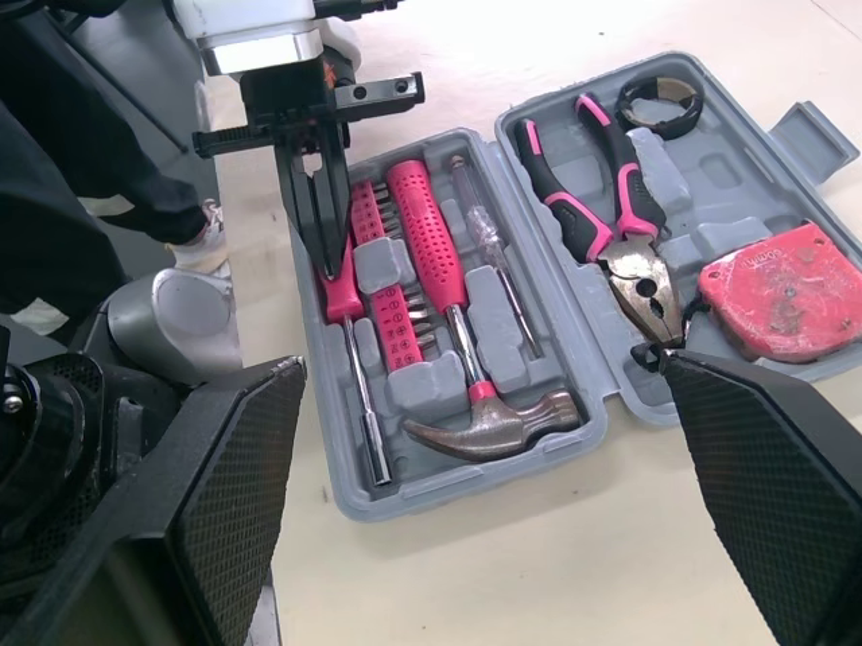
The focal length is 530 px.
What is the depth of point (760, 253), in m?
0.23
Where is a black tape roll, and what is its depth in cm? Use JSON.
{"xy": [659, 106], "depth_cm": 29.4}
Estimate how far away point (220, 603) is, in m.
0.06
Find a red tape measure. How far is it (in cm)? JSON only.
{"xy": [781, 288], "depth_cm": 22.0}
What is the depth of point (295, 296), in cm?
29.5
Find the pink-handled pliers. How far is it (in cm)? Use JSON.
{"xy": [613, 202], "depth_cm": 26.9}
